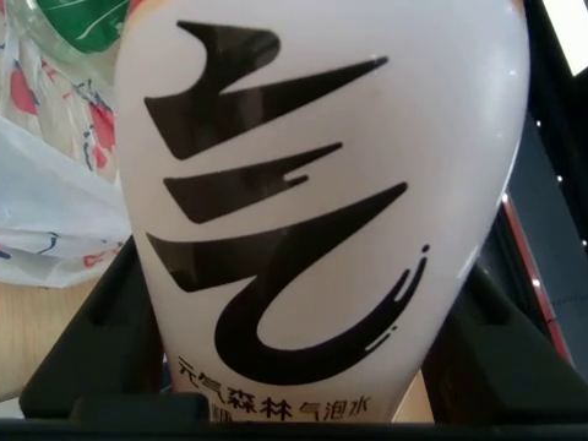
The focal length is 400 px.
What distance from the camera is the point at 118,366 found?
68mm

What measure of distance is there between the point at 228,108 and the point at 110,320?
0.169 ft

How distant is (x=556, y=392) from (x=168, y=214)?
0.227 feet

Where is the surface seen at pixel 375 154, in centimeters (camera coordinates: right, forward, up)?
(1.1, 5.6, 0.9)

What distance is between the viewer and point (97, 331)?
7.4cm

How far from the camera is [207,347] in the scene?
0.073 meters

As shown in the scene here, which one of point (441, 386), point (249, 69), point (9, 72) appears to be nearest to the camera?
point (249, 69)

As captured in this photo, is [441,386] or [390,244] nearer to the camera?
[390,244]

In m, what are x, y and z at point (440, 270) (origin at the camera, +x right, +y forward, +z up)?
(0.024, 0.069, -0.008)

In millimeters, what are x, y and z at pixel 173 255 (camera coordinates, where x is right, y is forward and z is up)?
(-20, 66, -6)

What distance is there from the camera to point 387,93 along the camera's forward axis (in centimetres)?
5.3

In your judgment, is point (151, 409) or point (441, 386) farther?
point (441, 386)

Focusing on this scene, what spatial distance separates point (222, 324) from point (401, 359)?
0.035 meters

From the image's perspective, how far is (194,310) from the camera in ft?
0.229

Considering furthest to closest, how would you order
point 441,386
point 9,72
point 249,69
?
point 9,72
point 441,386
point 249,69

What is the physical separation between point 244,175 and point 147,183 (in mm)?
17

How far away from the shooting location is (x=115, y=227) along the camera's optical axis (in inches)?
7.41

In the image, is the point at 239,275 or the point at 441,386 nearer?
the point at 239,275

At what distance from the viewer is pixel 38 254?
15.8cm

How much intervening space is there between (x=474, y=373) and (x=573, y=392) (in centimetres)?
1.4

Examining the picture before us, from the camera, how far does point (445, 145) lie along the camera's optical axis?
2.26 inches

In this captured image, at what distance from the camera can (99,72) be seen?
0.280 m
